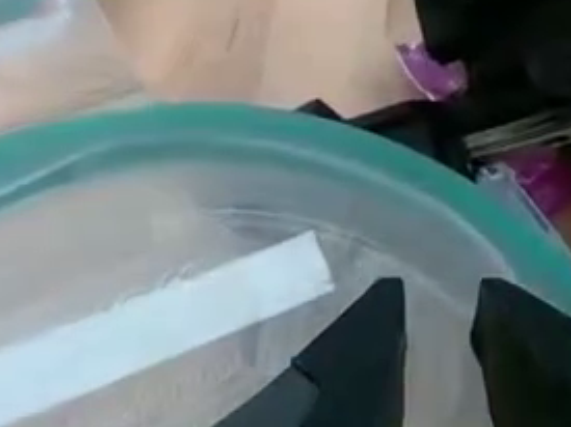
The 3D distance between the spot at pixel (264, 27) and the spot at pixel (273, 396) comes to 0.157 m.
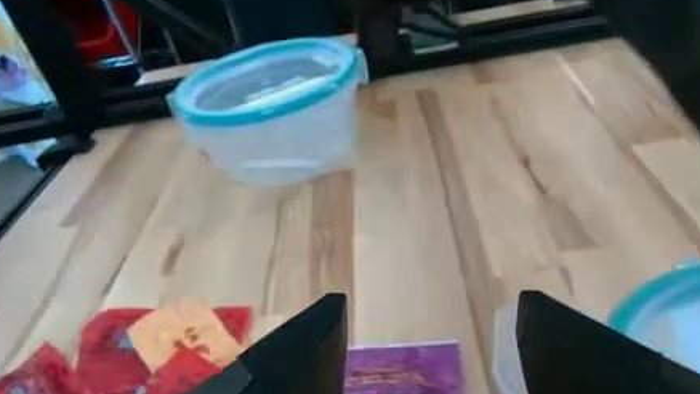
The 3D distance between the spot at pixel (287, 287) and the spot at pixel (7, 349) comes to 0.190 m.
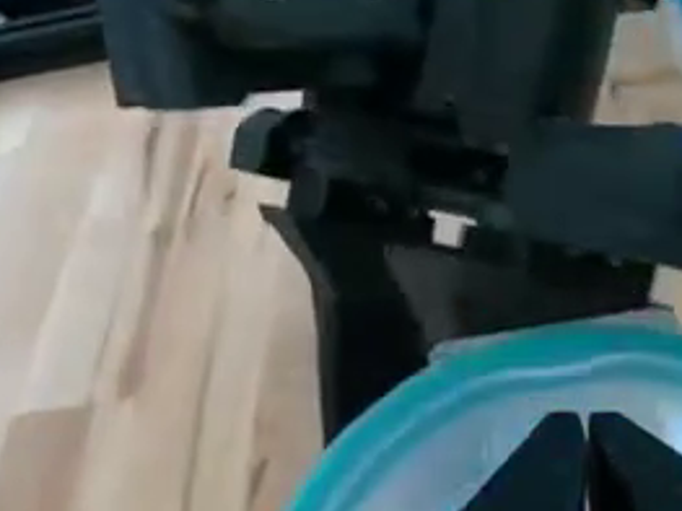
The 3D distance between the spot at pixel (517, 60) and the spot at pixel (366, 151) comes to 0.040 m.
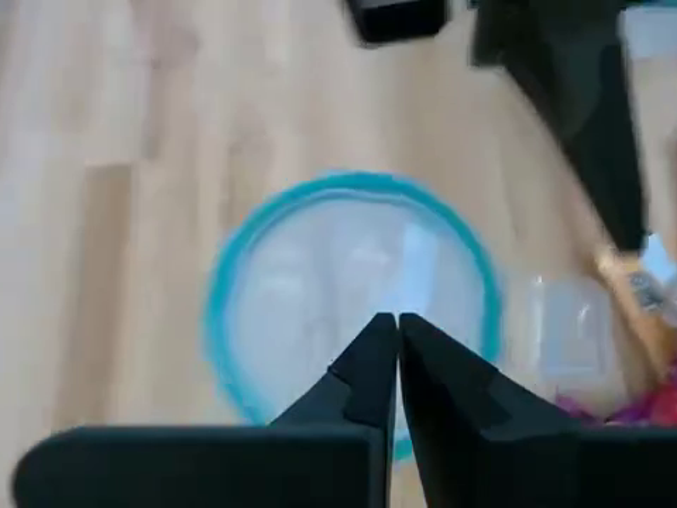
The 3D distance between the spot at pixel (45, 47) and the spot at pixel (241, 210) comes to 0.197 m.
